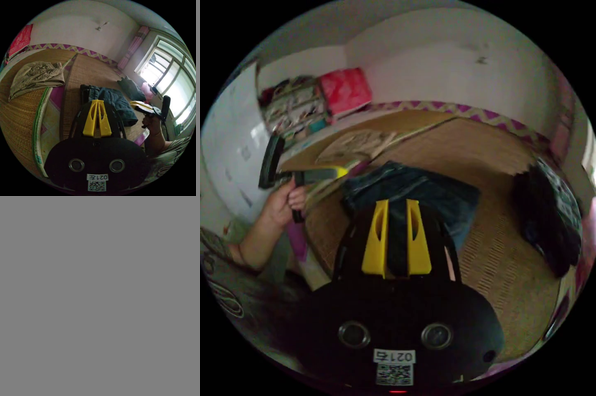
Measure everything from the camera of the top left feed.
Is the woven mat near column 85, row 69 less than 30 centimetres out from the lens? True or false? False
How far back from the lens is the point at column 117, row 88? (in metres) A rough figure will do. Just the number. 0.69
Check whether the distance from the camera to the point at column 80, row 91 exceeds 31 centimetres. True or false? True
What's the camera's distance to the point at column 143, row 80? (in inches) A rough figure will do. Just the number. 50
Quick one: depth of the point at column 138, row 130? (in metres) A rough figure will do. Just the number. 0.38
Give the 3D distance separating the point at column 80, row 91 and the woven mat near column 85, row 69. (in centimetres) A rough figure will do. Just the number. 44
